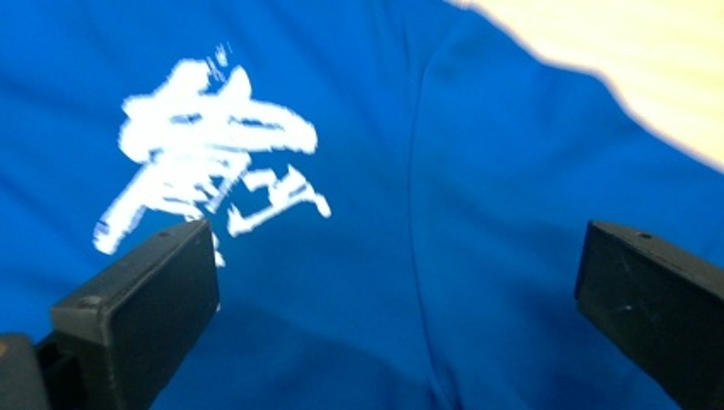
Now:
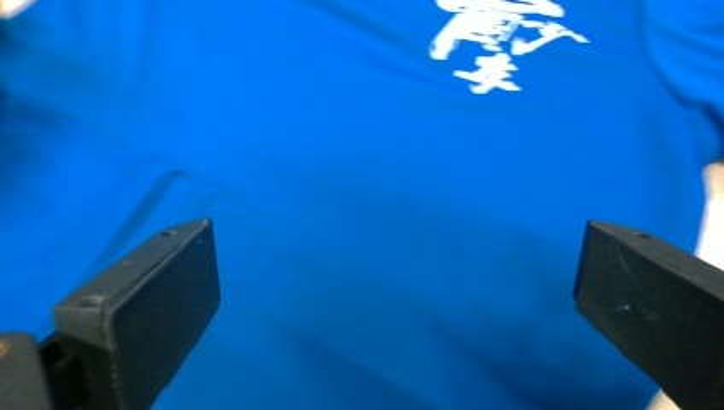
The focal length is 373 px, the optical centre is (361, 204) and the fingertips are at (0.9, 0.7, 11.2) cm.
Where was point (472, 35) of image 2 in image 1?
[164, 201]
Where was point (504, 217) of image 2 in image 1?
out of view
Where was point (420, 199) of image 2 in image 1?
out of view
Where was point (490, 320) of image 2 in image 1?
out of view
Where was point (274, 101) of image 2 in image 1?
out of view
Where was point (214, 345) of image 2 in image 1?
out of view
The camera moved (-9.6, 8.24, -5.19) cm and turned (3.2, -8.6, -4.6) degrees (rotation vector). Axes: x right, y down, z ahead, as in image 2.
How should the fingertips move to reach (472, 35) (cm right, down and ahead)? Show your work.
Same point in image 1: (164, 201)
Lens distortion: small
Corrected for the turn = (164, 201) rotated by (-3.2, 8.6, 4.6) degrees = (231, 209)
Disparity in x = 231 − 472 = -241 px
Pixels from centre = 231 − 361 = -130 px
Depth = (focal length × move right − pixels from centre × move ahead) / disparity = (373 × (-9.6) − (-130) × (-5.19)) / (-241) = (-3580.8 − 674.7) / (-241) = -4255.5 / (-241) = 17.7 cm
Right of the camera = (x − centre x) × depth / focal length = (472 − 361) × 17.7 / 373 = 5.3 cm
Down from the camera = (y − centre y) × depth / focal length = (35 − 204) × 17.7 / 373 = -8.0 cm
From the fingertips = (right, down, depth) − fingertips = (5.3, -8.0, 17.7) − (0.9, 0.7, 11.2) = (4.4, -8.7, 6.5) cm
Is that point where the fingertips would close? no
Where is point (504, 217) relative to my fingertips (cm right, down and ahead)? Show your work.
Same point in image 1: out of view, so can't triangulate
Estimated depth ≈ 13.2 cm
Right of the camera = (x − centre x) × depth / focal length = (504 − 361) × 13.2 / 373 = 5.1 cm
Down from the camera = (y − centre y) × depth / focal length = (217 − 204) × 13.2 / 373 = 0.5 cm
From the fingertips = (right, down, depth) − fingertips = (5.1, 0.5, 13.2) − (0.9, 0.7, 11.2) = (4.2, -0.2, 2.0) cm
Is that point where the fingertips would close? no
